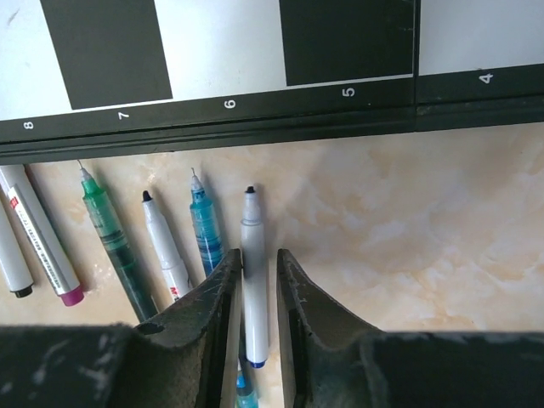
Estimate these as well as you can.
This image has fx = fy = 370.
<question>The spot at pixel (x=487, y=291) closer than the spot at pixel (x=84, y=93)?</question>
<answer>No.</answer>
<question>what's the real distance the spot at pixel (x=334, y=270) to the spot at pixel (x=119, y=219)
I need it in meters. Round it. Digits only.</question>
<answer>0.09</answer>
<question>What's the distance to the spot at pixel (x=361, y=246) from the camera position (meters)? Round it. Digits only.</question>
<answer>0.15</answer>
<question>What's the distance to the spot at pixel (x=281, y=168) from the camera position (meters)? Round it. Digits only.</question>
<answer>0.14</answer>
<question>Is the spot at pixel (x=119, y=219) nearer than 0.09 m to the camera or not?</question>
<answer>No.</answer>
